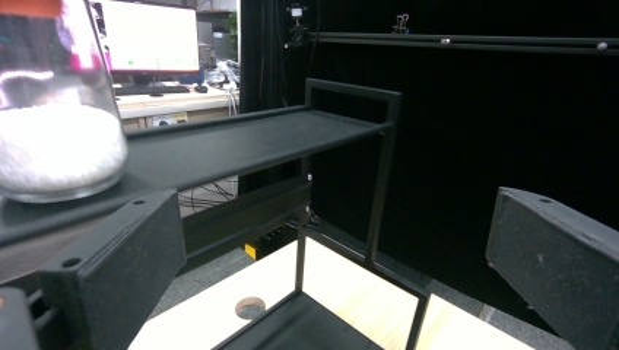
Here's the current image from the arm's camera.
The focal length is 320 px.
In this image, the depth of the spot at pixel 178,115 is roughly 151 centimeters.
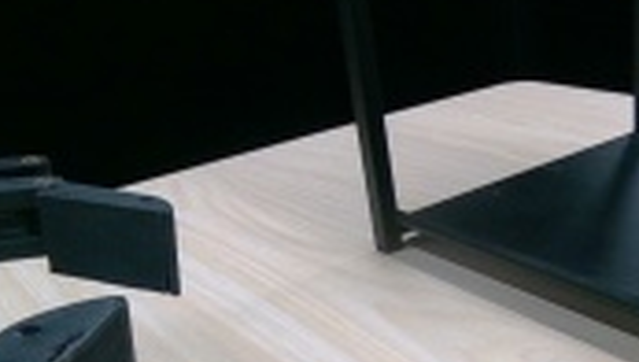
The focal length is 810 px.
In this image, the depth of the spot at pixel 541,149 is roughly 47 centimeters.
